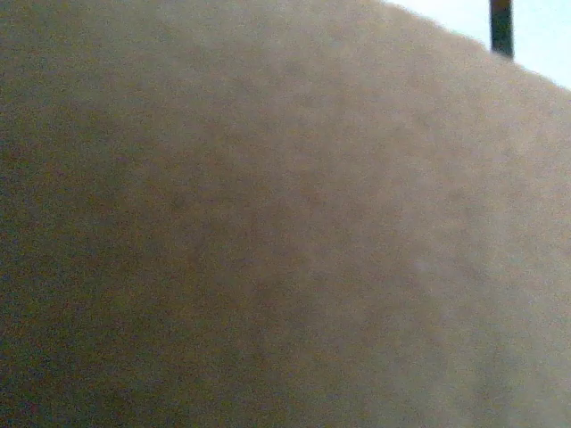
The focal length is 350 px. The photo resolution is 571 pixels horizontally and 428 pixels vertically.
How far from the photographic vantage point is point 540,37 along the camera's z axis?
0.062 meters

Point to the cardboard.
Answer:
[268,223]
